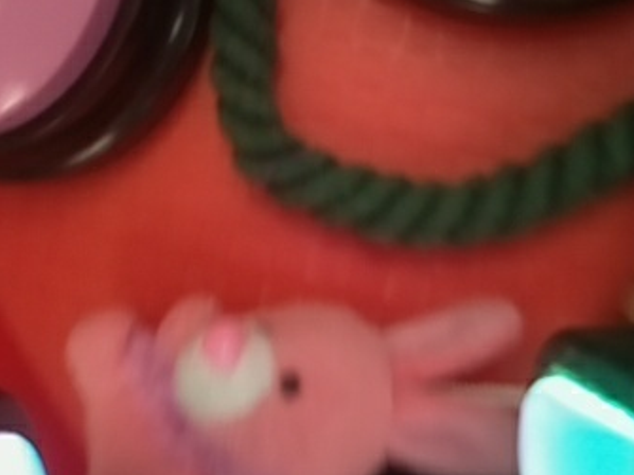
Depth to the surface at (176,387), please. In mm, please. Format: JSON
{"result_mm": 104}
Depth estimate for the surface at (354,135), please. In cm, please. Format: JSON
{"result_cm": 12.0}
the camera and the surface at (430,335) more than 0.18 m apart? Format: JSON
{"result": false}
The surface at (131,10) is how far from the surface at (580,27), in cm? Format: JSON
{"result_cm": 8.0}
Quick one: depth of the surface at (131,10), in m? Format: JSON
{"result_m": 0.102}
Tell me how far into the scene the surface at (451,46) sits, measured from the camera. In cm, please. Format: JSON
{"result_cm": 11.6}
